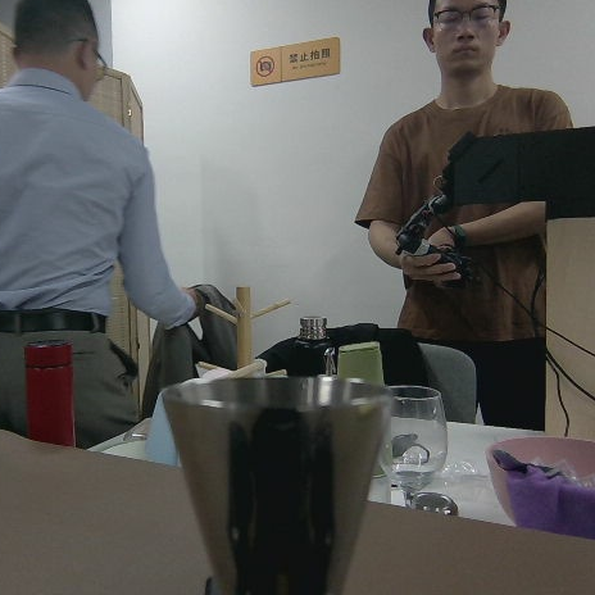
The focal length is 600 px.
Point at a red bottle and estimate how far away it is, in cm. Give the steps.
Position in the image: (49, 390)
Edges: (26, 395), (74, 393)
Apparent span = sqrt((74 - 26)**2 + (395 - 393)**2) = 48 px
Actual span ~ 6.2 cm
Distance = focal length * actual span / apparent span = 600 * 6.2 / 48 = 77.5 cm
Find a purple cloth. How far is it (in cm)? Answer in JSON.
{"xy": [566, 508], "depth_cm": 60.4}
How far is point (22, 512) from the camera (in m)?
0.568
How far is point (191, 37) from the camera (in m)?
2.747
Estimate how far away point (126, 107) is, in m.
1.975
